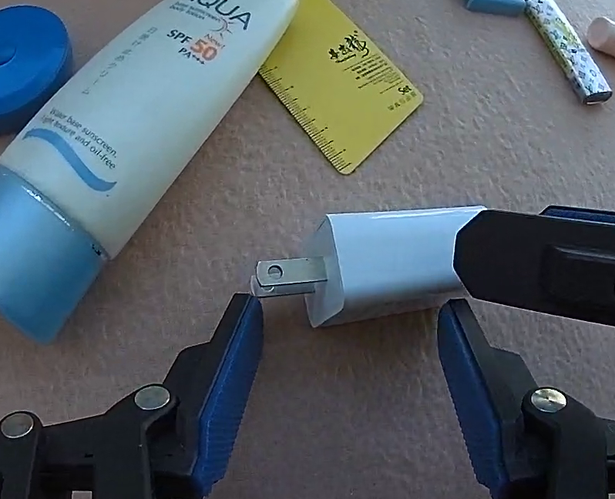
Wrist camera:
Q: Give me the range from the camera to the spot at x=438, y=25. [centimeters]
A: Roughly 19.7 cm from the viewpoint.
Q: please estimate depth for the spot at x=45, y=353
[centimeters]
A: I'd say 12.2 cm.
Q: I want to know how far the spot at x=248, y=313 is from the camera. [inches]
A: Approximately 4.5 in.
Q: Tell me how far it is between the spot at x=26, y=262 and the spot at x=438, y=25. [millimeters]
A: It's about 193 mm.
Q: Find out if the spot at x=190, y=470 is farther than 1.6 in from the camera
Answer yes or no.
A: Yes.
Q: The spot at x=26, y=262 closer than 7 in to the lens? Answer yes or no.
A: Yes.
